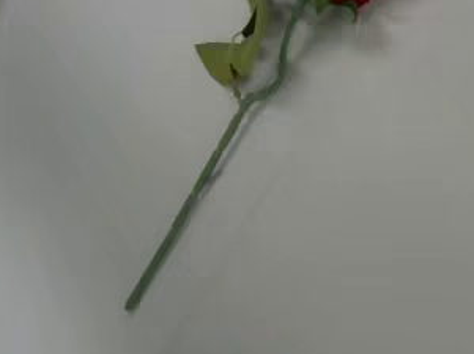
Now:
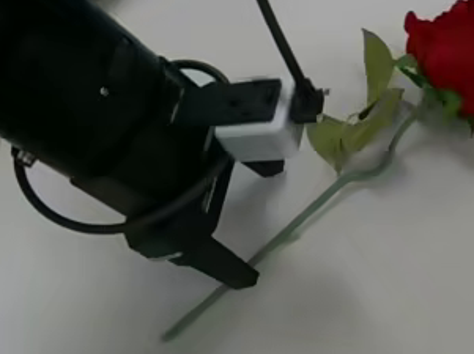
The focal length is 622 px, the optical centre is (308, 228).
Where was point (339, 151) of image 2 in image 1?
[233, 76]
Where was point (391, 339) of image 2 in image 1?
[324, 249]
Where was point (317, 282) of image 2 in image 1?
[246, 214]
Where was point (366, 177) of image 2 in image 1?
[267, 93]
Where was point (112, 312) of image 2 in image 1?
[74, 296]
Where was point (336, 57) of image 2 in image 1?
out of view
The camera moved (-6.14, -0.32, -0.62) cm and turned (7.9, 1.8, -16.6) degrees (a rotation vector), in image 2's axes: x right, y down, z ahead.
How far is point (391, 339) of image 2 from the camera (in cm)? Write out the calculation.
Same point in image 1: (324, 249)
Lens distortion: small
Without the rotation = (324, 249) rotated by (-7.9, -1.8, 16.6) degrees = (286, 336)
Shift in x = 286 - 391 = -105 px
Pixels from centre = 286 - 308 = -22 px
Depth = (focal length · move right - pixels from centre · move ahead) / shift = (622 · (-6.14) - (-22) · (-0.62)) / (-105) = (-3819.08 - 13.64) / (-105) = -3832.72 / (-105) = 36.5 cm
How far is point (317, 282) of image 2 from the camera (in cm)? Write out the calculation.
Same point in image 1: (246, 214)
Lens distortion: small
Without the rotation = (246, 214) rotated by (-7.9, -1.8, 16.6) degrees = (220, 279)
Shift in x = 220 - 317 = -97 px
Pixels from centre = 220 - 308 = -88 px
Depth = (focal length · move right - pixels from centre · move ahead) / shift = (622 · (-6.14) - (-88) · (-0.62)) / (-97) = (-3819.08 - 54.56) / (-97) = -3873.64 / (-97) = 39.9 cm
